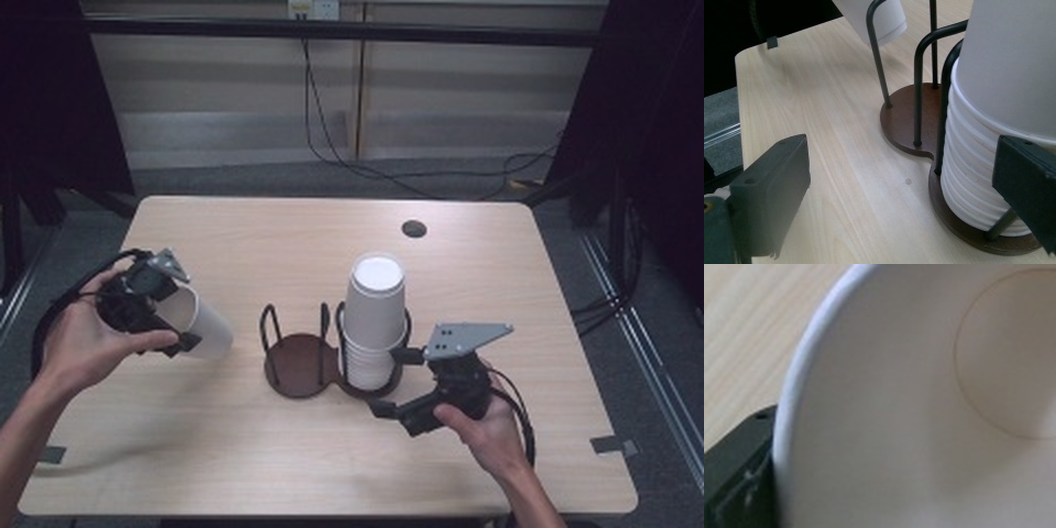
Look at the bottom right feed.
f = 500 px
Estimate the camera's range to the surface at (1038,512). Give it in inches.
About 4.4in.

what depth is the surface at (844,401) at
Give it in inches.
Roughly 3.4in.

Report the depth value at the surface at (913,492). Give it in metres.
That's 0.104m.

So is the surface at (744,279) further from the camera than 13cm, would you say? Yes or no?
yes

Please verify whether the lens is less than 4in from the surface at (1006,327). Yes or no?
no

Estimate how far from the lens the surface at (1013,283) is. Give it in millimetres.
The depth is 122mm.

